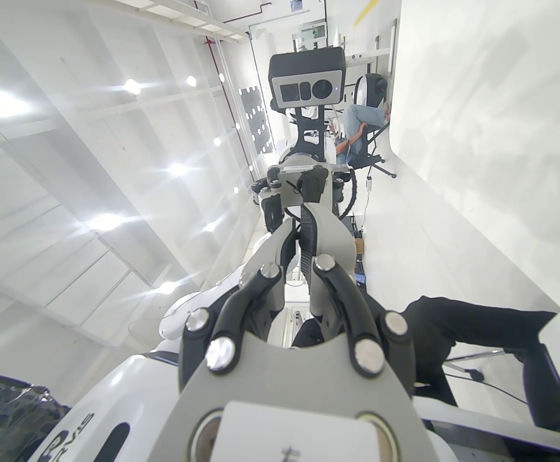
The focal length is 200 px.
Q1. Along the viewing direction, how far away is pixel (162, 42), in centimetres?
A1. Close to 377.3 cm.

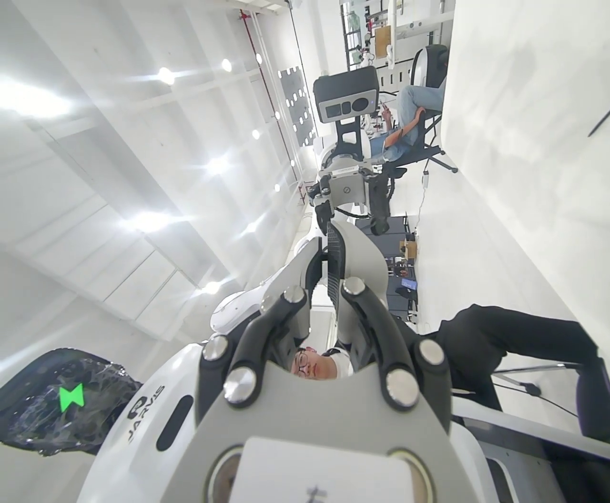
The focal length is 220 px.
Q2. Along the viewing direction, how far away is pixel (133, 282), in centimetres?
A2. Close to 307.7 cm.

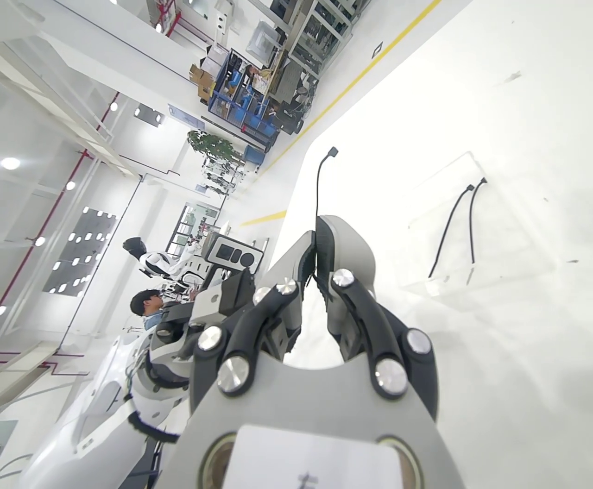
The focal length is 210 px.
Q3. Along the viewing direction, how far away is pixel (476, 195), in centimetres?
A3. Close to 18.9 cm.

